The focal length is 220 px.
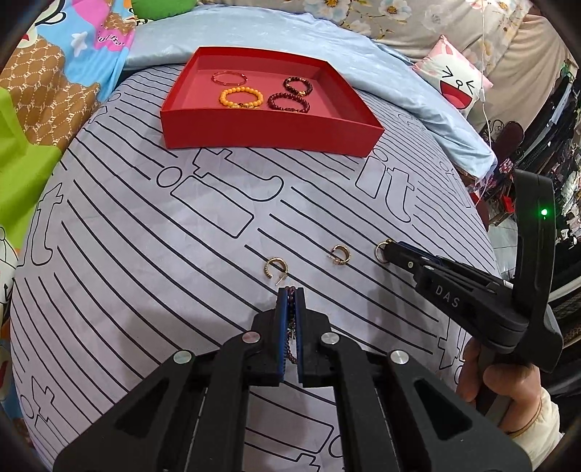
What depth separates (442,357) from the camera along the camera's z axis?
16.4 centimetres

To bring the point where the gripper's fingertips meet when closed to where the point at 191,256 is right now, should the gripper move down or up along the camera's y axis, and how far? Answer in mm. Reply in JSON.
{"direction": "up", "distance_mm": 19}

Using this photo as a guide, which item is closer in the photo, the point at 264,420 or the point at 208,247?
the point at 264,420

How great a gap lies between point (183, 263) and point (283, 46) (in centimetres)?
49.2

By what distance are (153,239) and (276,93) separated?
0.878 ft

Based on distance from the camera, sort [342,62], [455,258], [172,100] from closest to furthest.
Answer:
[172,100]
[455,258]
[342,62]

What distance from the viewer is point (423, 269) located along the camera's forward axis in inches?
4.70

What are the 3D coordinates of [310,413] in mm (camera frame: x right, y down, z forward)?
(14, 127, 123)

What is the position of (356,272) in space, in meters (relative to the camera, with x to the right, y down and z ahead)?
(0.057, 0.032, 0.188)

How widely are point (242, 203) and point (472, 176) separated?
722 mm

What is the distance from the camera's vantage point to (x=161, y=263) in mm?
148

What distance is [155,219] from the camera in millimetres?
161

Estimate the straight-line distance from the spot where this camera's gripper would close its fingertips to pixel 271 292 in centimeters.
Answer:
3.5

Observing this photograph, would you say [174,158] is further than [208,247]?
Yes

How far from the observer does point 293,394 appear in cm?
12.8

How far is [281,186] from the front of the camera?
0.208 m

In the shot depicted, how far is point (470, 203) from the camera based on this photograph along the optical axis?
317 mm

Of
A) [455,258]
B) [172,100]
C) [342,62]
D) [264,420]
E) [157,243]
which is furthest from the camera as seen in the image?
[342,62]

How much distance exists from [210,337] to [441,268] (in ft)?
0.542

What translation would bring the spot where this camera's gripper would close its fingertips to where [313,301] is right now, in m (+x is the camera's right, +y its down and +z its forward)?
(0.018, 0.016, 0.037)

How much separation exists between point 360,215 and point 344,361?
0.177 meters

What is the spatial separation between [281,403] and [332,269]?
0.115m

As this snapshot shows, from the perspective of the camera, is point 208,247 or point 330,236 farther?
point 330,236

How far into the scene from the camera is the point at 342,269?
186 mm

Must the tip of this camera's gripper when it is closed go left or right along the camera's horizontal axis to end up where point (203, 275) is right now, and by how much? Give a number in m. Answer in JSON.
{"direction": "left", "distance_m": 0.064}

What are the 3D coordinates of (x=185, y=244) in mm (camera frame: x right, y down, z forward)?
(-81, 6, 160)

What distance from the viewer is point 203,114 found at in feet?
0.559
